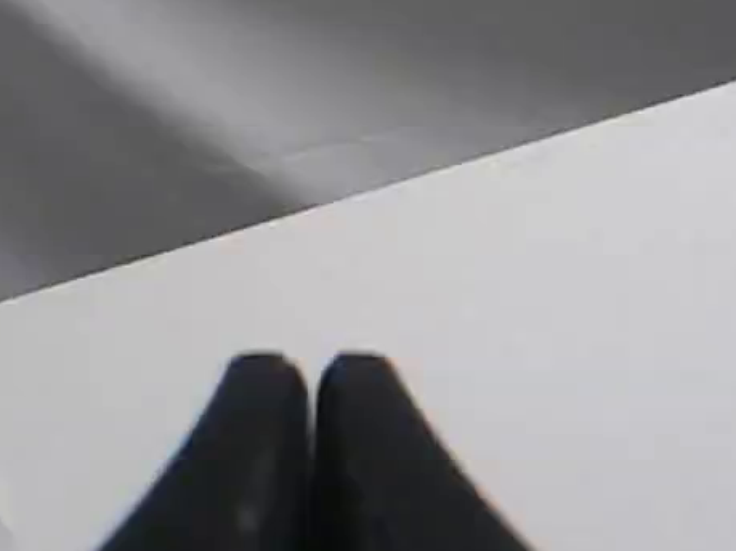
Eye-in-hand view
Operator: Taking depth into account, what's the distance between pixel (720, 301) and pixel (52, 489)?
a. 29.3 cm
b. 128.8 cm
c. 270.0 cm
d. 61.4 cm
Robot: a. 29.3 cm
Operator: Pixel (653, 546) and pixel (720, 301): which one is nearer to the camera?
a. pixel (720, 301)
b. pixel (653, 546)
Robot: b. pixel (653, 546)
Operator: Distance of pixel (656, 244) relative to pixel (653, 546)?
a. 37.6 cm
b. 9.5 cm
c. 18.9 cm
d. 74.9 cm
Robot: c. 18.9 cm
